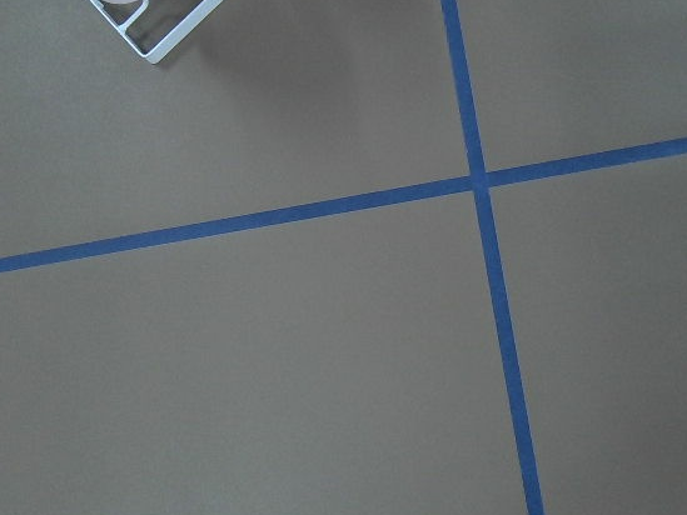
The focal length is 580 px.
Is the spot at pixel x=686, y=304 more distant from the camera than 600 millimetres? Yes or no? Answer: no
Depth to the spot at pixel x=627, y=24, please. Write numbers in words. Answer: three hundred sixty-four millimetres
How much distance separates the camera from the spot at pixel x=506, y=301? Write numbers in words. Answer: three hundred seventy-four millimetres
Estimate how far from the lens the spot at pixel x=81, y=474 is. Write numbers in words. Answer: four hundred thirteen millimetres
